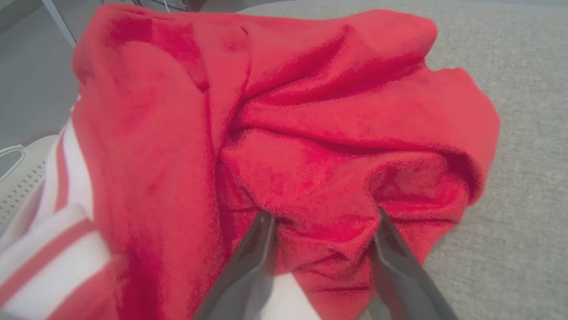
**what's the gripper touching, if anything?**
the red fabric

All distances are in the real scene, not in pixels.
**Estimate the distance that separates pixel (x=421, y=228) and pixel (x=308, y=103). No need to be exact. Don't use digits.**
Six centimetres

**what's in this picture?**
a crumpled red piece of clothing with white and red striped trim lies on a grey fabric surface, with two dark gripper fingers reaching into it.

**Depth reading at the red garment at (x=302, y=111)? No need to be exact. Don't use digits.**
Eleven centimetres

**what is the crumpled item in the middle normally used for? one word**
wearing

